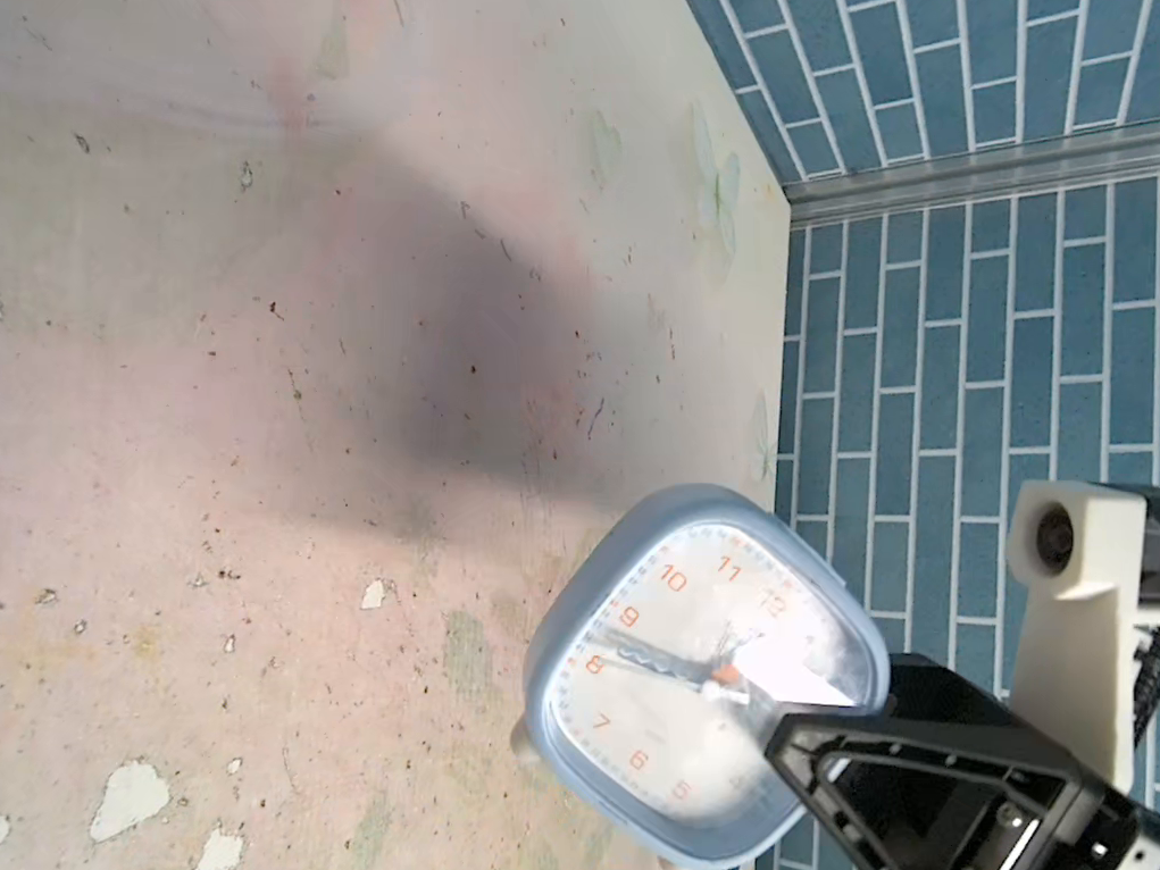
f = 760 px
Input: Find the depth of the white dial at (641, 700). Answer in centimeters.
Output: The depth is 22.1 cm.
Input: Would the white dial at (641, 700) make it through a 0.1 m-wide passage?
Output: yes
